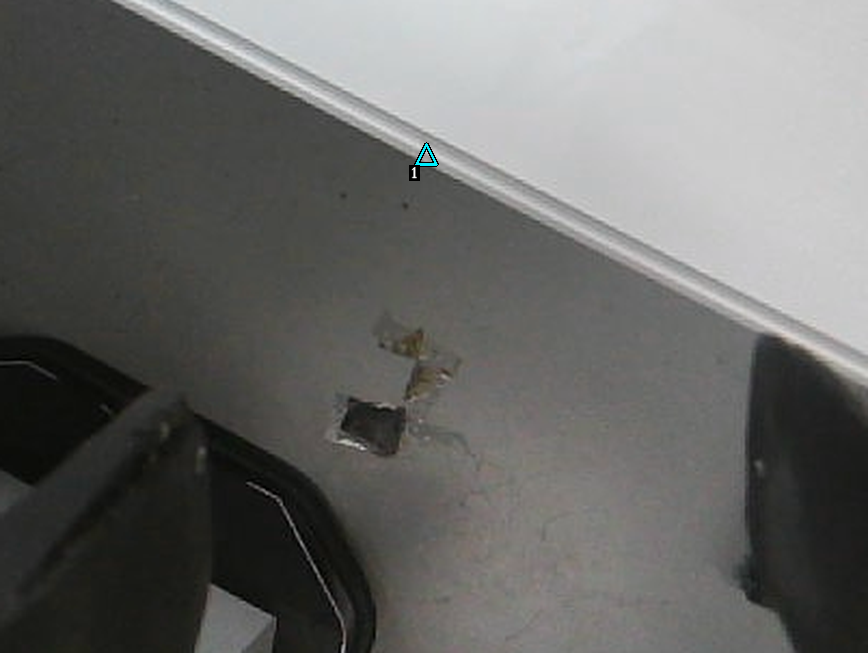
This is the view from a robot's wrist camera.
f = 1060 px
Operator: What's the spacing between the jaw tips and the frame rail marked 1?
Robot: approx. 36.3 cm
